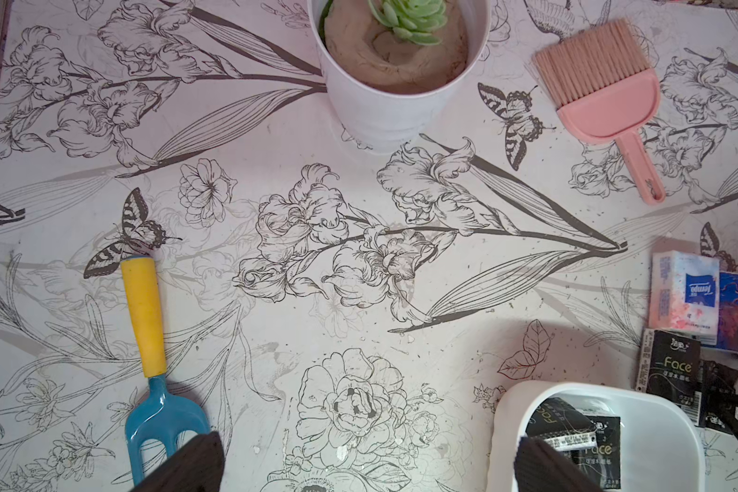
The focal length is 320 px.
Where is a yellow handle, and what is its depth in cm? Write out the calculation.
Pixel: (140, 276)
Opposite edges: (136, 256), (156, 375)
Span in the image = sqrt((156 - 136)**2 + (375 - 256)**2) = 121 px
Actual span ~ 10.2 cm
Distance from the camera = focal length * actual span / span in the image = 320 * 10.2 / 121 = 27.0 cm
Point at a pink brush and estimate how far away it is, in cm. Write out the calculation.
Pixel: (599, 77)
Opposite edges: (579, 33), (656, 204)
Span in the image = sqrt((656 - 579)**2 + (204 - 33)**2) = 188 px
Actual span ~ 19.6 cm
Distance from the camera = focal length * actual span / span in the image = 320 * 19.6 / 188 = 33.4 cm
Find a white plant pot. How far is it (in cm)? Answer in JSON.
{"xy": [383, 118], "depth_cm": 24.3}
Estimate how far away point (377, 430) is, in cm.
30.7
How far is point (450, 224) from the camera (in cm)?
33.0
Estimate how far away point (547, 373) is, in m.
0.324
